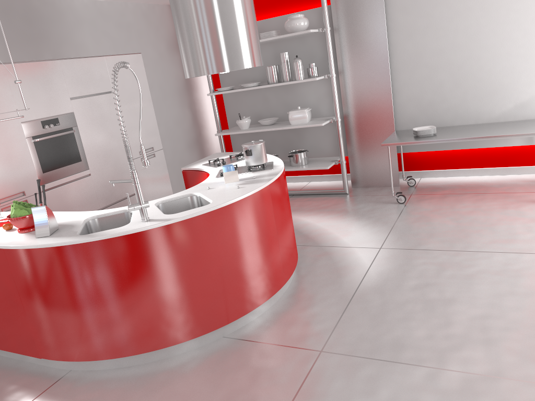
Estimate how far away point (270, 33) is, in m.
5.44
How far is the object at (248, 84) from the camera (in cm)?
593.4
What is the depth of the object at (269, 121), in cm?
594.3
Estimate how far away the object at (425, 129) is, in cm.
491.8
